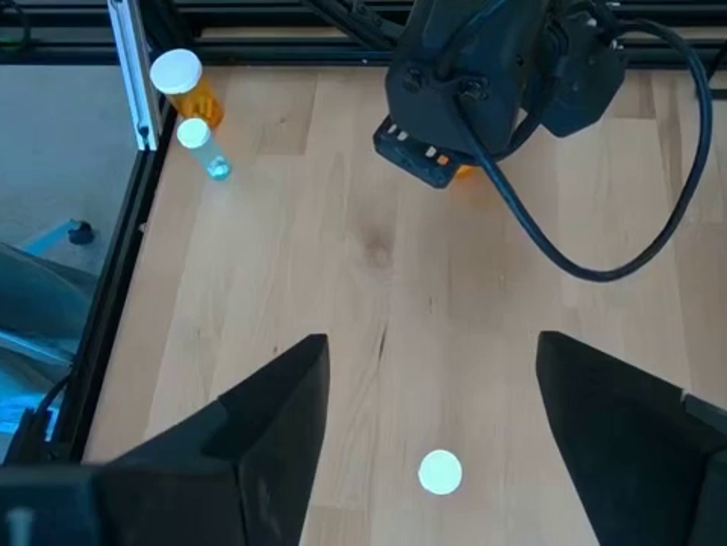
(1) If one arm comes in from the left edge of the photo and another from the right, which arm is nearer to the white cap @ [177, 69], left or right?
Solution: left
(2) Should someone behind the camera, looking the same way, grab the bottle @ [194, 138] with their right or left hand if they want to reach across their body?
Solution: right
